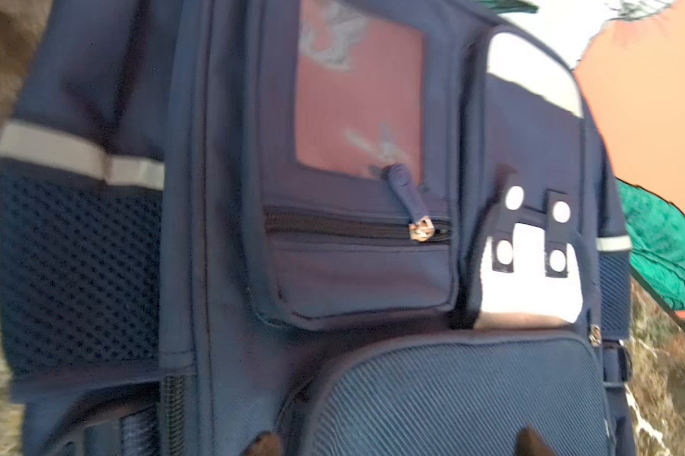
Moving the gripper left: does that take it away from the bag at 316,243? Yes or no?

No

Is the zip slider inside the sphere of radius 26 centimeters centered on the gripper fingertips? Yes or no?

Yes

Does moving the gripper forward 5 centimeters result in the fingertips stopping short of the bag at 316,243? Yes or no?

Yes

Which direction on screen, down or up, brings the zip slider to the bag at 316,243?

Down

